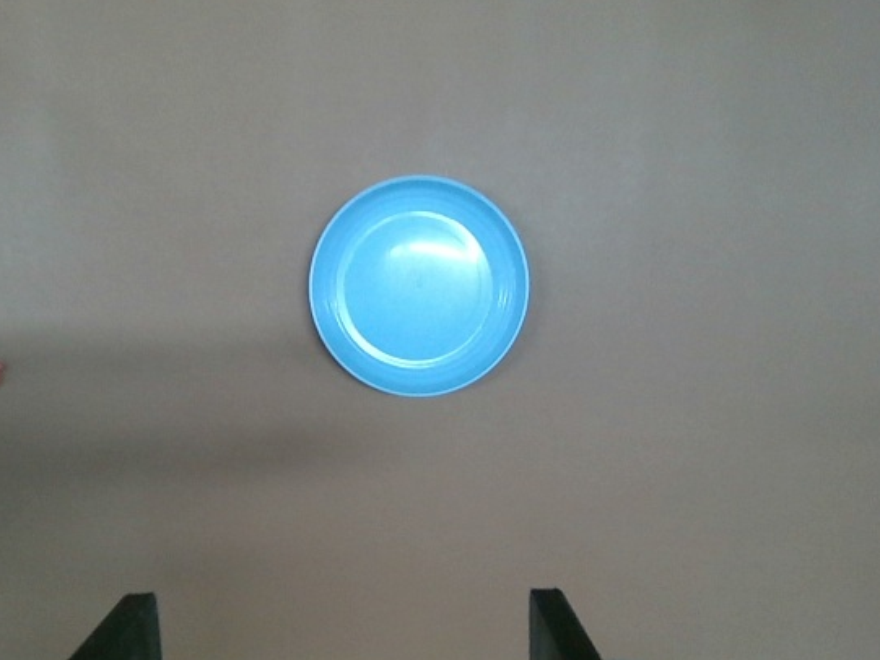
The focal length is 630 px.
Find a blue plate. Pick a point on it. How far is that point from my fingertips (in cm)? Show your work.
Where the fingertips would meet: at (345, 599), depth ≈ 16.4 cm
Blue plate: at (418, 285), depth ≈ 58.3 cm
Forward = object depth - fingertip depth = 58.3 - 16.4 = 41.9 cm
Right of the fingertips ≈ 4.0 cm
Down from the fingertips ≈ -13.8 cm
Total distance = sqrt(forward^2 + right^2 + down^2) = sqrt(41.9^2 + 4.0^2 + (-13.8)^2) = 44.3 cm
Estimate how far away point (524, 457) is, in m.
0.614
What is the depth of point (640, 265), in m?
0.583
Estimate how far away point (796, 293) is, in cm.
58.7
